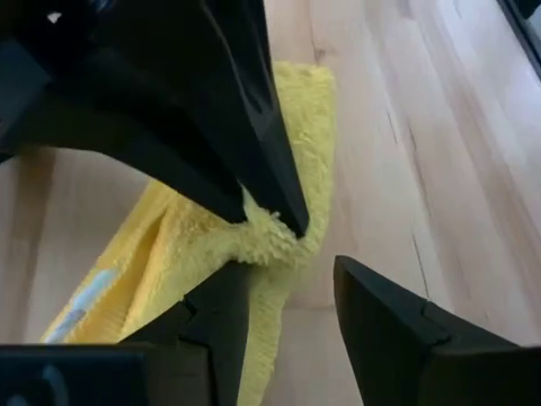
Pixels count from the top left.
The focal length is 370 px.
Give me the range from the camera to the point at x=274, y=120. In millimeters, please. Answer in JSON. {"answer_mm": 107}
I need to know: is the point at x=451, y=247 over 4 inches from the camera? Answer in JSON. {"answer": true}
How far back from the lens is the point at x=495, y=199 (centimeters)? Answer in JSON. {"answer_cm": 21.1}
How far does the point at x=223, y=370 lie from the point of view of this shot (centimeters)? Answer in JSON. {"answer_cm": 6.9}
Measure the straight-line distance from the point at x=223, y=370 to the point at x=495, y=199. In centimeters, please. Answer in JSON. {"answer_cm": 20.1}
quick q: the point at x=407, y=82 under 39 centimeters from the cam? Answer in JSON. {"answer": true}
